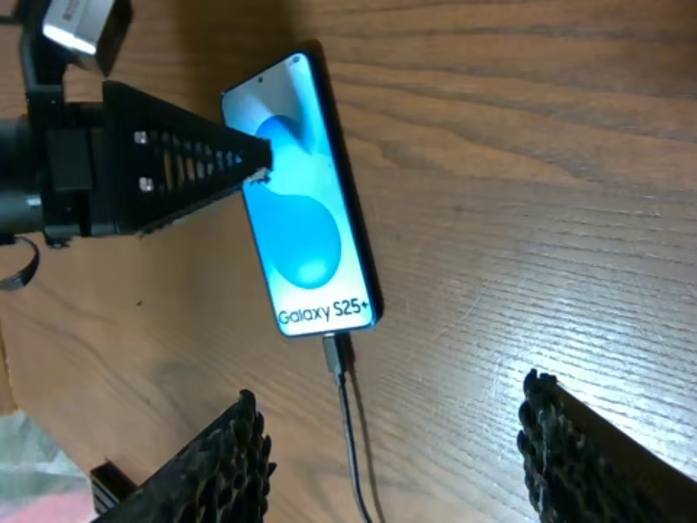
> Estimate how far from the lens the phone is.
The phone is at a depth of 269 millimetres.
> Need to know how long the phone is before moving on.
The span of the phone along its longest direction is 155 millimetres.
